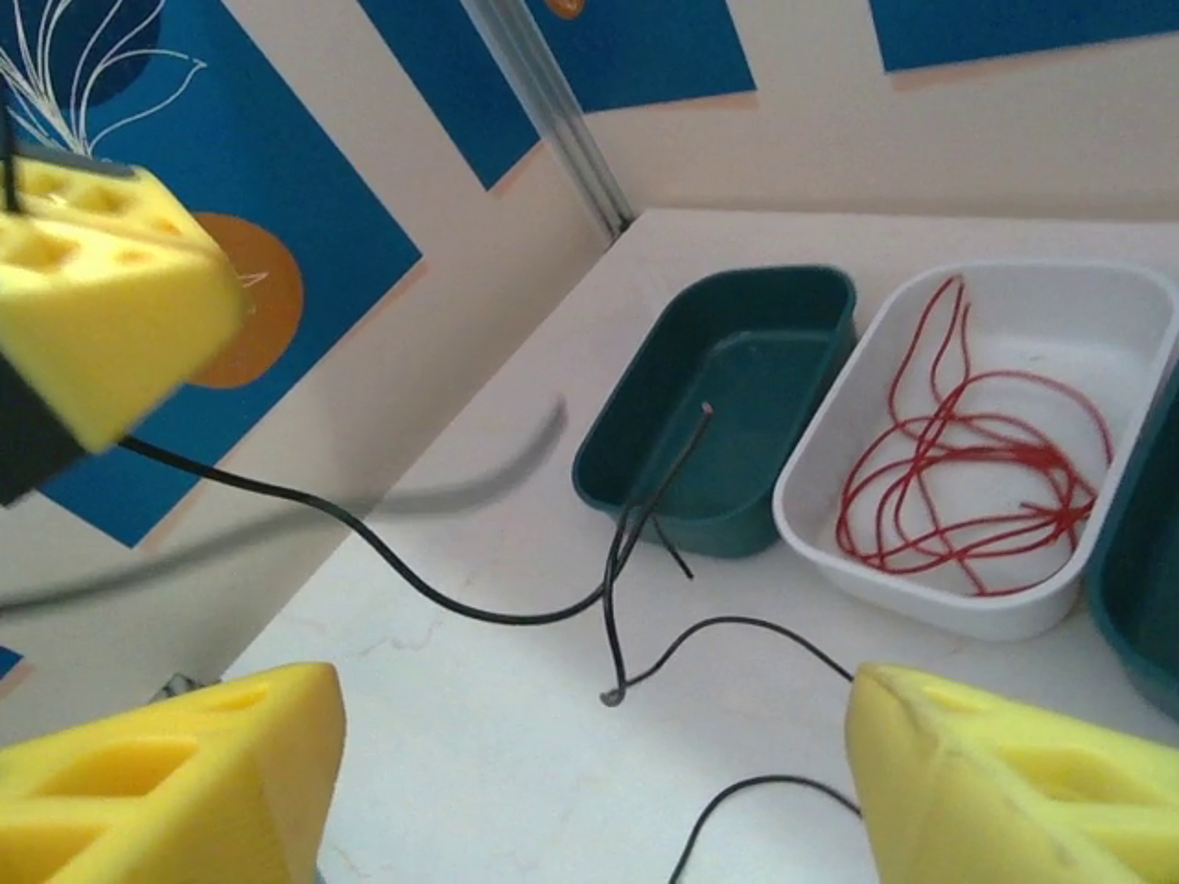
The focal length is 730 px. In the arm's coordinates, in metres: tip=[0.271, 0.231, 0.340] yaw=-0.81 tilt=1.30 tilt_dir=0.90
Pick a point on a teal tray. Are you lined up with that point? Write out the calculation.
Teal tray: at (1132, 581)
Going straight down, the gripper lands: below the picture
Error right in the picture ≈ 0.140 m
Error up in the picture ≈ 0.163 m
Picture right, in the arm's axes = (cos(yaw), sin(yaw)) = (cos(-0.81), sin(-0.81)) = (0.689, -0.724)
Picture up, in the arm's axes = (-sin(yaw), cos(yaw)) = (0.724, 0.689)
Move = error right * picture right + error up * picture up = 0.140 * (0.689, -0.724) + 0.163 * (0.724, 0.689) = (0.214, 0.011) m
Goal = tip + move = (0.271, 0.231) + (0.214, 0.011) = (0.485, 0.242) m
Distance to move = sqrt(0.214^2 + 0.011^2) = 0.214 m
Lined up (within 0.02 m)? 0.214 >= 0.02, so no
